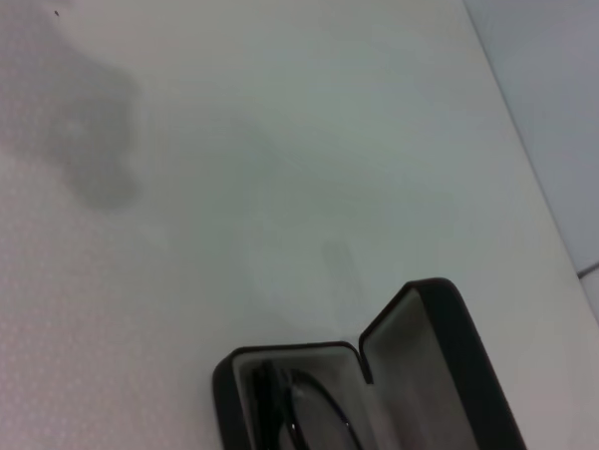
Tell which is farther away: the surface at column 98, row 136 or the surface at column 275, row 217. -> surface at column 275, row 217
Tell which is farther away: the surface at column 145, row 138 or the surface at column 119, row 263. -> surface at column 145, row 138
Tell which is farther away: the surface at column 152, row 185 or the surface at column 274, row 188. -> surface at column 274, row 188
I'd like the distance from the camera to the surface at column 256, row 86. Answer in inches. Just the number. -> 13.5
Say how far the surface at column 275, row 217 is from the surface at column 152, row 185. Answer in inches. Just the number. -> 2.5
